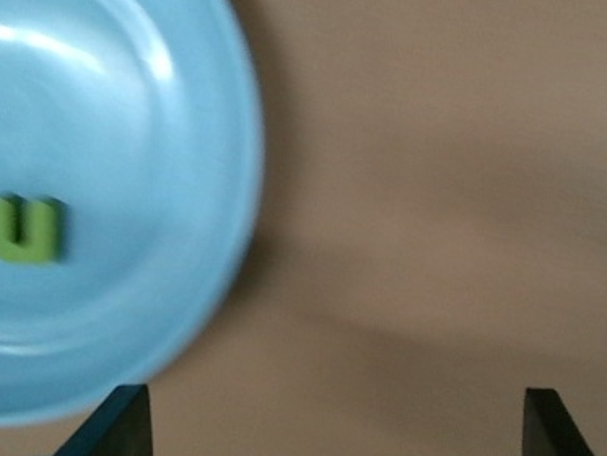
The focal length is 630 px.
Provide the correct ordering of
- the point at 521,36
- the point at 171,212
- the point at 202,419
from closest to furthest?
1. the point at 521,36
2. the point at 171,212
3. the point at 202,419

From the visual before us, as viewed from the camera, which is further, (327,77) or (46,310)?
(46,310)

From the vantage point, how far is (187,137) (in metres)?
0.222

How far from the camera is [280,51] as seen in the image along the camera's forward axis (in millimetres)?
219

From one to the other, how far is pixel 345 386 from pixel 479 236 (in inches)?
2.96

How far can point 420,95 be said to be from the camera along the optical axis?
215 millimetres

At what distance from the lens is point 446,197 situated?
0.727 feet

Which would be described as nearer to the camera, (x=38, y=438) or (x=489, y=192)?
(x=489, y=192)

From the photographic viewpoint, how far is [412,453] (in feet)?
0.796

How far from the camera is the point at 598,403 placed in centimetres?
22.9

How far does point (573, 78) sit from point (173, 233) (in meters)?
0.151

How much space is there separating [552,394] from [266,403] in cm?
13.0

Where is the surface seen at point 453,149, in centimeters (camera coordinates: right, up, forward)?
(5.3, 2.8, 21.8)

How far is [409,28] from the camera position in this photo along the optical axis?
21.1 cm

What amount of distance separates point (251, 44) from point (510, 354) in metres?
0.146

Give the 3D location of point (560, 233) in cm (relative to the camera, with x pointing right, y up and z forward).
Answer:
(9.3, -0.2, 21.9)

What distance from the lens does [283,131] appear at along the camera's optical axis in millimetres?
224

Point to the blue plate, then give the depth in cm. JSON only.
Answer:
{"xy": [202, 31], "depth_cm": 20.6}
